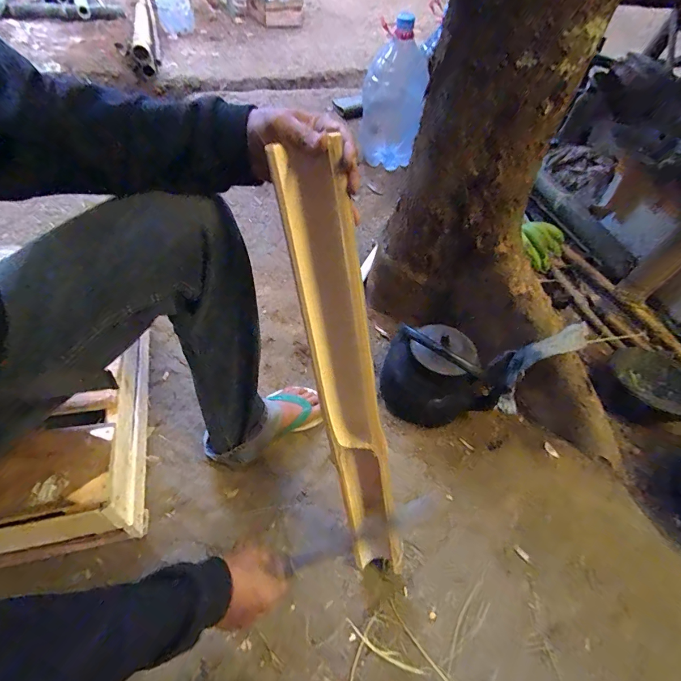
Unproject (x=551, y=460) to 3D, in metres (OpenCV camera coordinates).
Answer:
(0.439, 0.249, 0.737)

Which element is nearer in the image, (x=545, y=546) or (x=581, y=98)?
(x=545, y=546)

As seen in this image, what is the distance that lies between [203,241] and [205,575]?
381 millimetres

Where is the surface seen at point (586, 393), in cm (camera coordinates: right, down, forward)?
(48.3, 10.4, 69.8)

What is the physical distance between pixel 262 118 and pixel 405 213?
1.659ft

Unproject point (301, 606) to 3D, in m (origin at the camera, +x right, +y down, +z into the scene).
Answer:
(-0.062, 0.417, 0.556)

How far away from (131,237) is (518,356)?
27.71 inches

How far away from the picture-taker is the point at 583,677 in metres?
0.536

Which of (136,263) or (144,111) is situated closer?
(144,111)

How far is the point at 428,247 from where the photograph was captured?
787mm

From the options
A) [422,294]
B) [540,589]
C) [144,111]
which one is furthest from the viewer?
[422,294]

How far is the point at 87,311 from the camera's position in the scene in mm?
379

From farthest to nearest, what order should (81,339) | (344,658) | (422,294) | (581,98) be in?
(581,98) → (422,294) → (344,658) → (81,339)

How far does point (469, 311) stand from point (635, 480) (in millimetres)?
466

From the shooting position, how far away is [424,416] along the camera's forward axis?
2.515 feet

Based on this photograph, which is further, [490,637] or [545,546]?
[545,546]

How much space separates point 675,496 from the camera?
0.672 m

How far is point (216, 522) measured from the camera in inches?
24.33

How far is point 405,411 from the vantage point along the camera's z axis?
78.4 centimetres

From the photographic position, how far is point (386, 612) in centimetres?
55.2

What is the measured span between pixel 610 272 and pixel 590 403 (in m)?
0.570

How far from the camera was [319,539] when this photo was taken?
610 millimetres

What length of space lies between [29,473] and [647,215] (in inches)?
58.52
